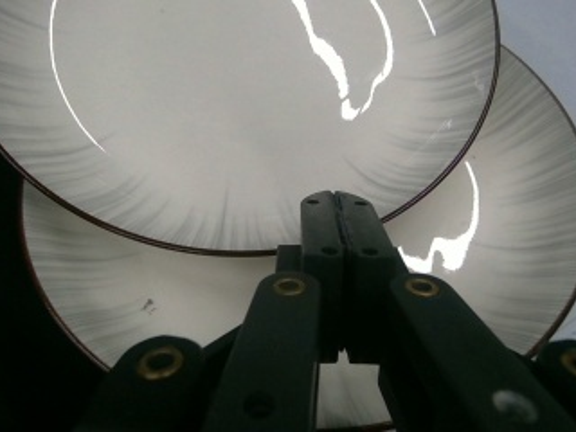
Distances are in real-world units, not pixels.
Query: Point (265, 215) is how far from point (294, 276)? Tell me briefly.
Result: I'd say 8.1cm.
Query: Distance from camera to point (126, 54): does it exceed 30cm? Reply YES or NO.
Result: NO.
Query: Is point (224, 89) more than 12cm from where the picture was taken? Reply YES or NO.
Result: YES.
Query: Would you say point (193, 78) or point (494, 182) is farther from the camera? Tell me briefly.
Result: Probably point (193, 78).
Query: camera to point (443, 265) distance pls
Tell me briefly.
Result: I'd estimate 13.9cm.
